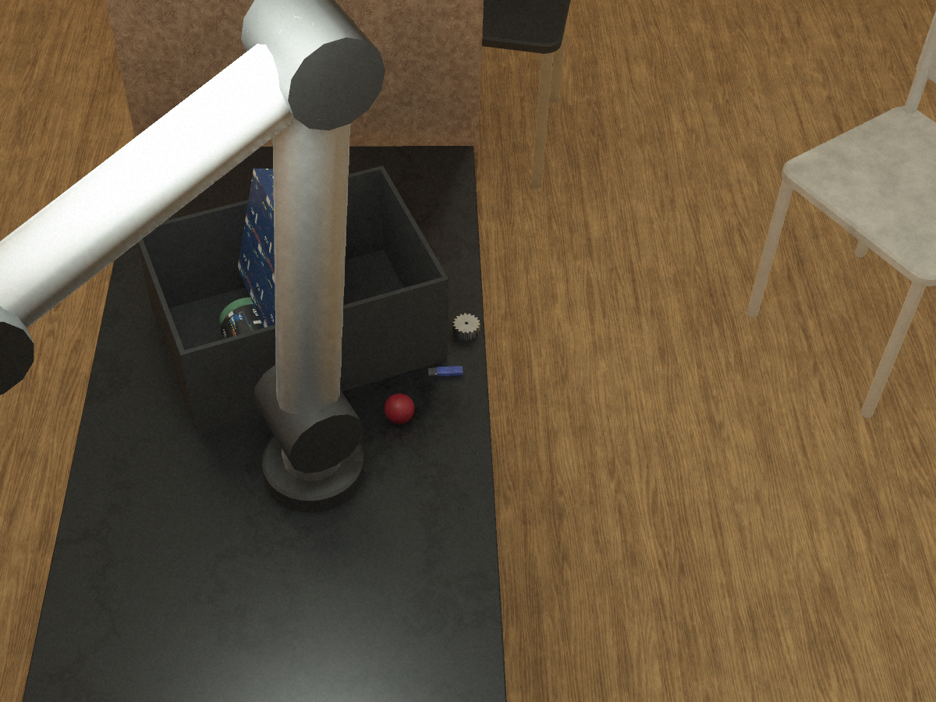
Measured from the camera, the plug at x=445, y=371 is 1.90 metres away.
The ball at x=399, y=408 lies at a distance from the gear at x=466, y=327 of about 0.20 metres.
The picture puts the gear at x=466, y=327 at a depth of 1.94 metres.
